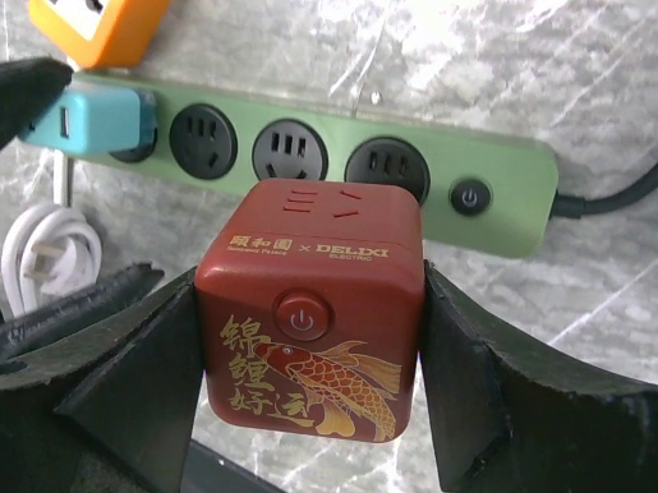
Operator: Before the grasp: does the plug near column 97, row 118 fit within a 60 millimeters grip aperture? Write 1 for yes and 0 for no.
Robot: 1
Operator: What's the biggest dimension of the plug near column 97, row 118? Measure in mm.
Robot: 49 millimeters
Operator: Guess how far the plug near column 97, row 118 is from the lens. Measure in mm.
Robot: 205 millimeters
